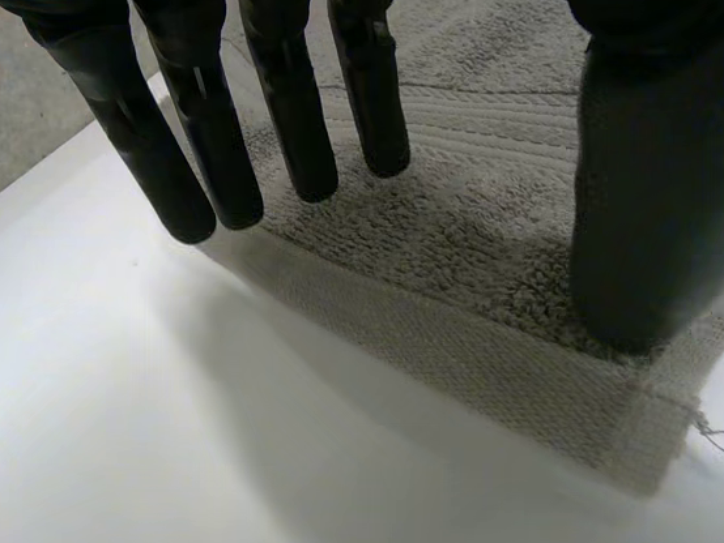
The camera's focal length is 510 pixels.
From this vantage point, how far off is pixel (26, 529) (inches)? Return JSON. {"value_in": 5.8}
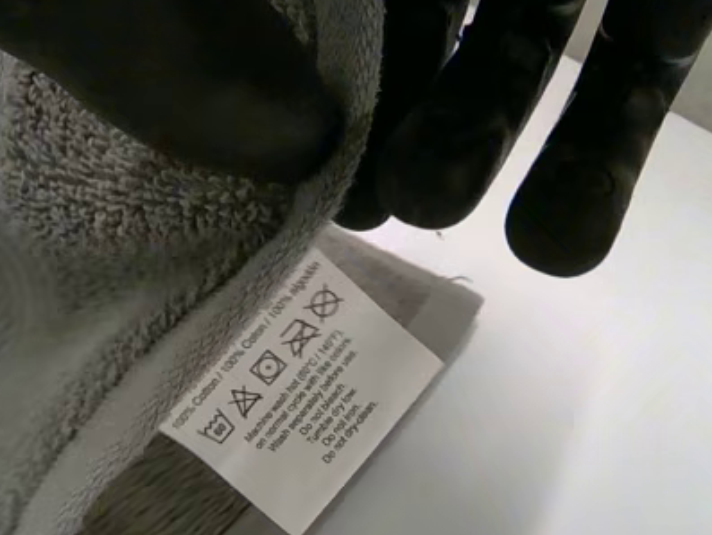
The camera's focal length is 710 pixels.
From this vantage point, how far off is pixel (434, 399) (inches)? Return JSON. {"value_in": 9.9}
